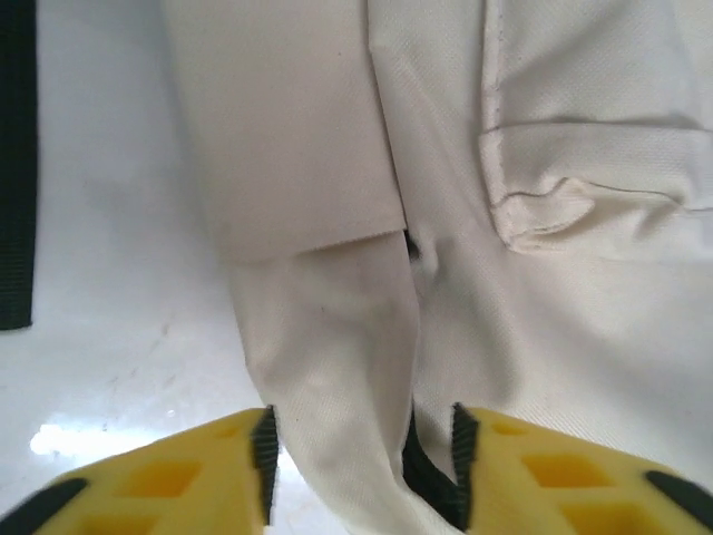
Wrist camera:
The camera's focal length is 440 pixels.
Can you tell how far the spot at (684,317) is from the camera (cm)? roughly 12.1 cm
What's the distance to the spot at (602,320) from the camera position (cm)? roughly 12.0 cm
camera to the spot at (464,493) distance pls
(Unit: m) roughly 0.083 m
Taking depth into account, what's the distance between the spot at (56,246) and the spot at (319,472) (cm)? roughly 9.9 cm
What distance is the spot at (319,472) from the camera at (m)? roughly 0.105 m
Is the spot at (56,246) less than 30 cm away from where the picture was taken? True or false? true
